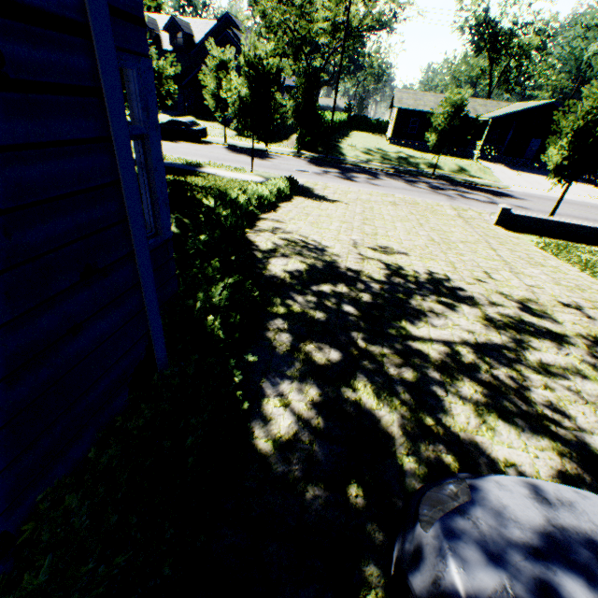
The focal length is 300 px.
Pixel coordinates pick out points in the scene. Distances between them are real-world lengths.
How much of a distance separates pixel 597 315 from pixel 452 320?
346 cm

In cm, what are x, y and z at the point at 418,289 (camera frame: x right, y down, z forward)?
(246, -20, 618)

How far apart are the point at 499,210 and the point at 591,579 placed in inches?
635

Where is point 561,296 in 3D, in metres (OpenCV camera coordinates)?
(5.87, -0.05, 6.70)

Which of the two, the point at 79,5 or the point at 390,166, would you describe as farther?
the point at 390,166

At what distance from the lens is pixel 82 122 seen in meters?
1.51

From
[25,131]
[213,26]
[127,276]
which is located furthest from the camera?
[213,26]

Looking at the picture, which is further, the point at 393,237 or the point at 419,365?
the point at 393,237

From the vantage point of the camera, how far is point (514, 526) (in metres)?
1.76

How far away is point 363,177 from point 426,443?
21.4 m

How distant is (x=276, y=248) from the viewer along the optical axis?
23.2 ft

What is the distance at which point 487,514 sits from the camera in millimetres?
1822

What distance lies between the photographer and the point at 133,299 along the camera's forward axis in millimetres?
2170

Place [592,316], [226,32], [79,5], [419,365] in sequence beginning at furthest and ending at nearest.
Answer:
[226,32], [592,316], [419,365], [79,5]

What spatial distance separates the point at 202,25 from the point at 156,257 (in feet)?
179

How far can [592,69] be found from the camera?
7450 cm

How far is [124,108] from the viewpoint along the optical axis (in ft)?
5.65

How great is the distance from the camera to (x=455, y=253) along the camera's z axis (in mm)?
8789

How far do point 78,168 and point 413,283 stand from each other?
602cm

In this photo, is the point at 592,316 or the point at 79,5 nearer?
the point at 79,5

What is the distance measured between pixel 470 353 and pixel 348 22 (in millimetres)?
30351

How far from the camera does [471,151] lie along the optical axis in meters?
37.4

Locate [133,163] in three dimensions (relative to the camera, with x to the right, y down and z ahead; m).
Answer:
(-1.04, -0.85, 1.87)
